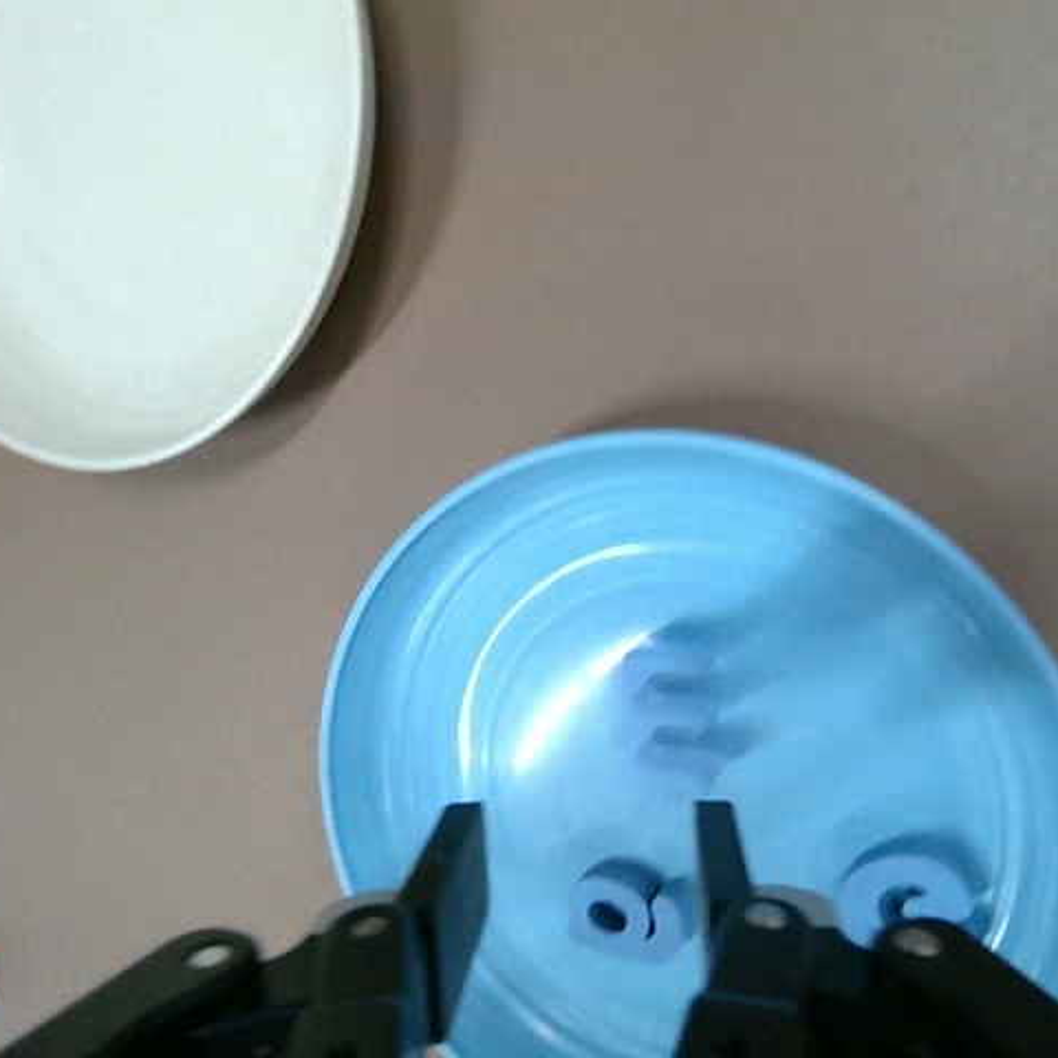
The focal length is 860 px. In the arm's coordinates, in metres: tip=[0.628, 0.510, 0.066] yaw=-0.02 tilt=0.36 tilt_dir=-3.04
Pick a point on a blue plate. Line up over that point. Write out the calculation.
Blue plate: at (642, 622)
Where the gripper would land: (677, 733)
Error right in the image ≈ -0.011 m
Error up in the image ≈ 0.028 m
Image right, in the arm's axes = (cos(yaw), sin(yaw)) = (cos(-0.02), sin(-0.02)) = (1.000, -0.020)
Image up, in the arm's axes = (-sin(yaw), cos(yaw)) = (0.020, 1.000)
Move = error right × image right + error up × image up = -0.011 × (1.000, -0.020) + 0.028 × (0.020, 1.000) = (-0.010, 0.028) m
Goal = tip + move = (0.628, 0.510) + (-0.010, 0.028) = (0.618, 0.538) m
Distance to move = √((-0.010)² + 0.028²) = 0.030 m
Already lined up (within 0.02 m)? 0.030 ≥ 0.02, so no
